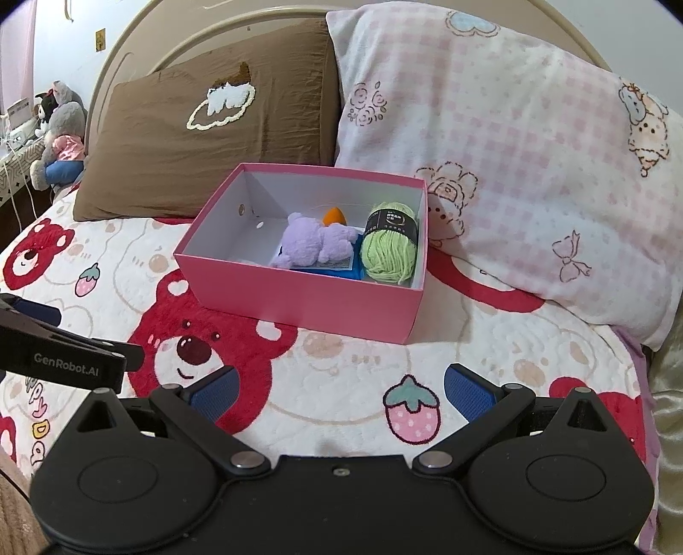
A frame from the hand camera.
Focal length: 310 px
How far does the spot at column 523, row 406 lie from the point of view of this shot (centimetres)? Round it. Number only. 7
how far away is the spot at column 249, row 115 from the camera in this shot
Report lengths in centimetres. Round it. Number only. 43
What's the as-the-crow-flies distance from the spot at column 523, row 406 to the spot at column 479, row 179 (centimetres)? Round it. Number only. 39
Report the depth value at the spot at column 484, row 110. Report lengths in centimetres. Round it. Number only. 34
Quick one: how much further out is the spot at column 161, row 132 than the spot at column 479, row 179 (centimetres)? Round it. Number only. 9
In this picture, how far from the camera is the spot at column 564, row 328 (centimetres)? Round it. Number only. 37
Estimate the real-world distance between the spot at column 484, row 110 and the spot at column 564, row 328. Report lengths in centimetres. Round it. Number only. 32
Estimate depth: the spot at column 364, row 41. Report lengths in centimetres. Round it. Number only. 35
